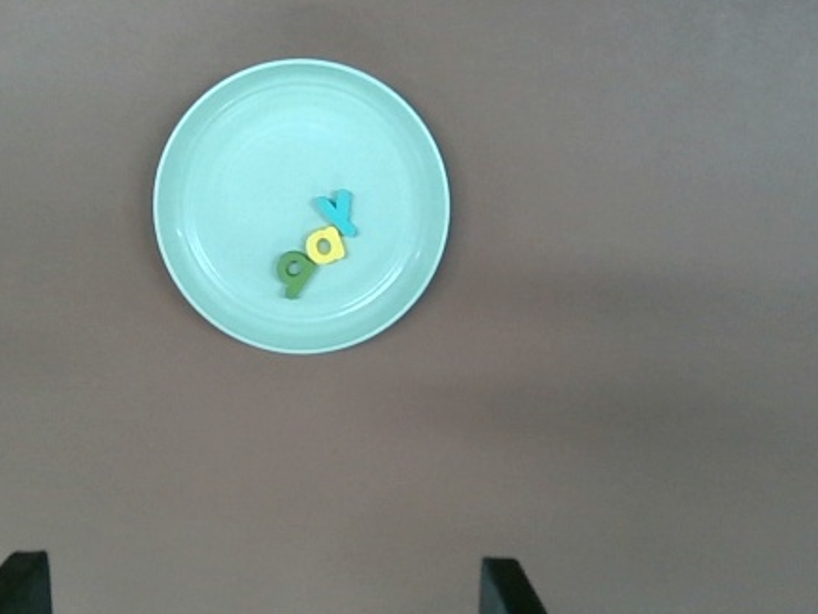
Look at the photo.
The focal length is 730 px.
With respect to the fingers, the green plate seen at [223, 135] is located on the left.
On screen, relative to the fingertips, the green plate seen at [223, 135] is higher.
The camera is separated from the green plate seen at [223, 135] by 49.4 cm.
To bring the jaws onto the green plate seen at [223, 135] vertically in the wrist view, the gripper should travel 13.7 cm up.
